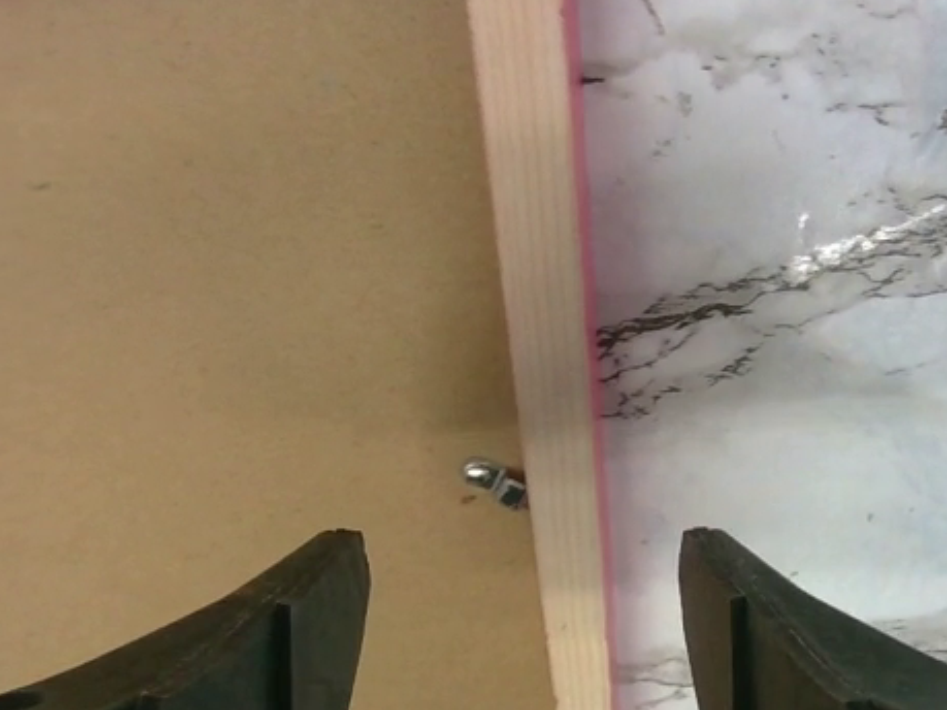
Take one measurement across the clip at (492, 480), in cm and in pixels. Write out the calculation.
Physical size ≈ 1.6 cm
Edges: (463, 468), (528, 496)
Size in the image = √((528 − 463)² + (496 − 468)²) = 71 px
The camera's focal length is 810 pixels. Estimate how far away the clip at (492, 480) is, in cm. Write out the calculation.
Distance from the camera = focal length × physical size ÷ size in the image = 810 × 1.6 ÷ 71 = 18.3 cm
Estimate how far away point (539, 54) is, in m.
0.134
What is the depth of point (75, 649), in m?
0.235
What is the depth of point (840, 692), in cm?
7.4
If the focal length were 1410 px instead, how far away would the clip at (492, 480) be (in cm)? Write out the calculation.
Distance from the camera = focal length × physical size ÷ size in the image = 1410 × 1.6 ÷ 71 = 31.8 cm
